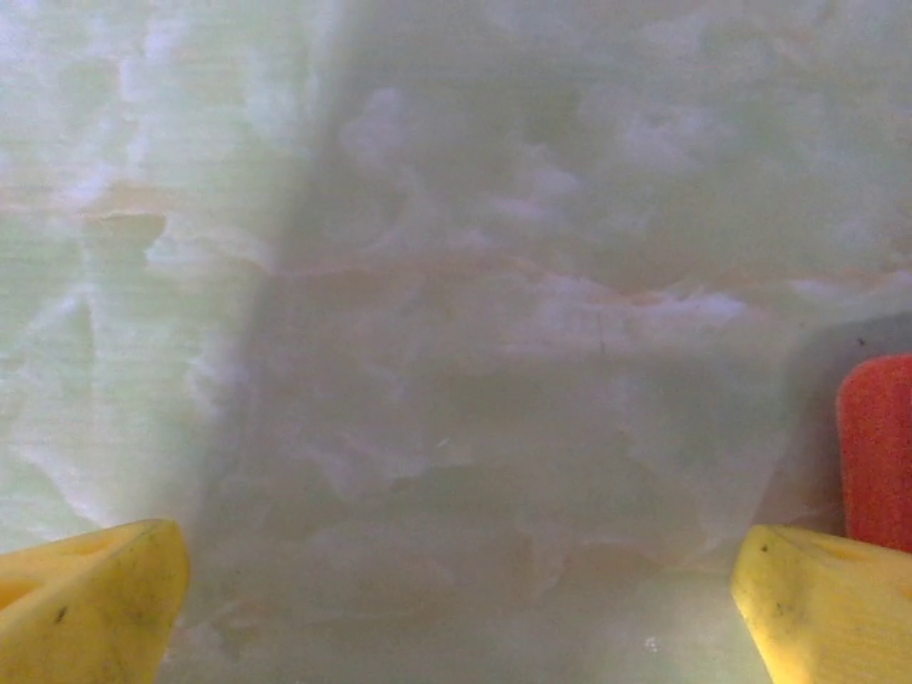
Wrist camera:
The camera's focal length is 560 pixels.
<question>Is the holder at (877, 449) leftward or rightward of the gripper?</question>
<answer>right</answer>
